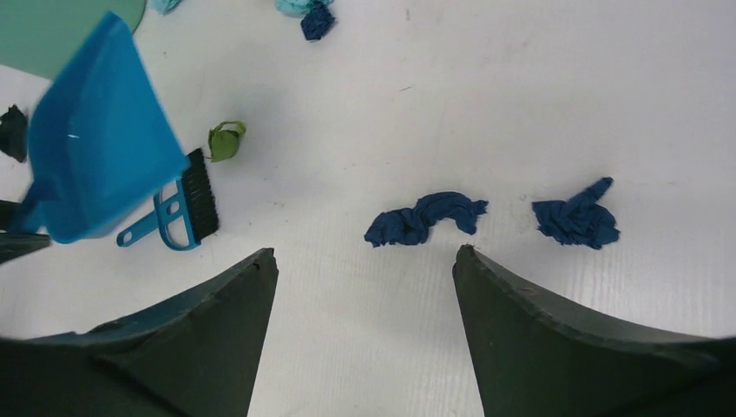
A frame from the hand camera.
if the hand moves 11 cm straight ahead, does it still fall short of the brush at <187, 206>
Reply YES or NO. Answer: YES.
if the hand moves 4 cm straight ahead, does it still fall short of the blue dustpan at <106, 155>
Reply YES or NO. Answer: YES.
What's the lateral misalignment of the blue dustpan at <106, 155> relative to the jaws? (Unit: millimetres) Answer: 170 mm to the left.
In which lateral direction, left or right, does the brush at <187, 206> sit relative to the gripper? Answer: Left.
